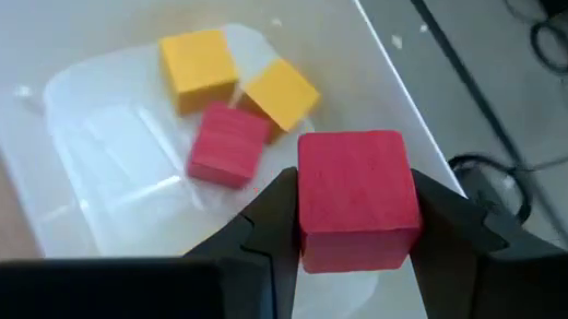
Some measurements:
> Suppose the gripper picks items starting from the bottom of the frame and working up. Which of the yellow cube located at (199, 67) or the red cube located at (356, 192) does it pick second?
the yellow cube
> Suppose a depth sensor read the red cube located at (356, 192) as exactly as far away as the yellow cube located at (199, 67), and the reading for the yellow cube located at (199, 67) was accurate. Was the reading for the red cube located at (356, 192) too low or too high?
too high
> Would moving the yellow cube located at (199, 67) a bit to the right, as the camera sees it, bring it sideways closer to the red cube located at (356, 192)?
yes
> Looking from the camera, on which side of the yellow cube located at (199, 67) would you find the red cube located at (356, 192), right or left?
right
